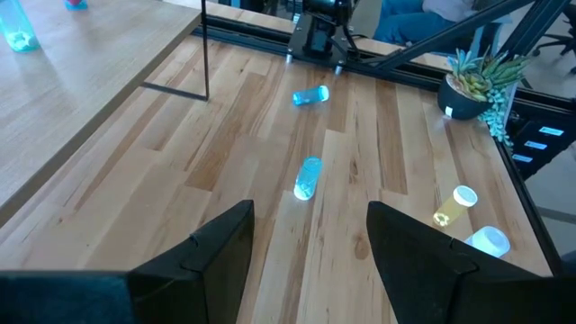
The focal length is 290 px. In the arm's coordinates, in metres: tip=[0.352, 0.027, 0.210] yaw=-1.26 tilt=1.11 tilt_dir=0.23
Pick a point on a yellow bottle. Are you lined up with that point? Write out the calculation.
Yellow bottle: pixel (463, 199)
Where the gripper would land if lowered vertically: below the image
Offset right in the image ≈ 0.224 m
Offset up in the image ≈ 0.148 m
Image right, in the arm's axes = (cos(yaw), sin(yaw)) = (cos(-1.26), sin(-1.26)) = (0.306, -0.952)
Image up, in the arm's axes = (-sin(yaw), cos(yaw)) = (0.952, 0.306)
Move = offset right × image right + offset up × image up = 0.224 × (0.306, -0.952) + 0.148 × (0.952, 0.306) = (0.209, -0.168) m
Goal = tip + move = (0.352, 0.027) + (0.209, -0.168) = (0.561, -0.141) m
Distance to move = √(0.209² + (-0.168)²) = 0.268 m
Lined up (within 0.02 m)? 0.268 ≥ 0.02, so no
